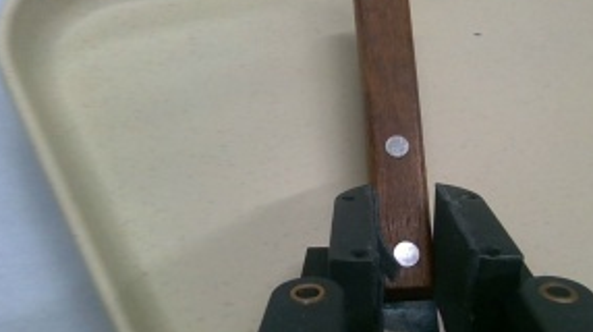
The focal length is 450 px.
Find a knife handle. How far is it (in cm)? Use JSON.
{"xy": [384, 36], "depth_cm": 10.4}
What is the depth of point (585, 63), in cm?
18.2
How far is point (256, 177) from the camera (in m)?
0.120
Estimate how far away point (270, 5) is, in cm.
14.4
